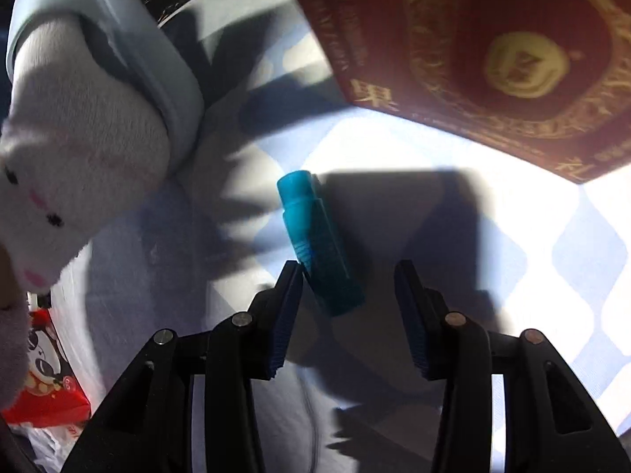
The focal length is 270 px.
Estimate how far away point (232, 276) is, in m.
0.15
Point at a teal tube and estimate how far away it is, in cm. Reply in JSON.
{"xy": [307, 221], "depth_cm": 11.8}
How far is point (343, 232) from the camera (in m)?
0.14
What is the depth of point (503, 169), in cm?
12.2
